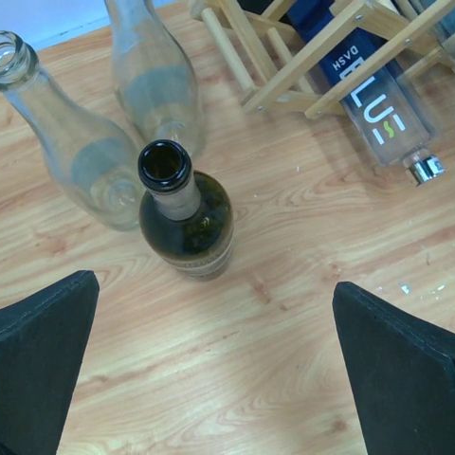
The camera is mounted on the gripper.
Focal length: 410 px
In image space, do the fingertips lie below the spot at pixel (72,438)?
no
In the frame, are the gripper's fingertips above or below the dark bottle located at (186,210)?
below
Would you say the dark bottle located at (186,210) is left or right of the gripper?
left
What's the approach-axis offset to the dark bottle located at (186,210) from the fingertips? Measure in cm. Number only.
10
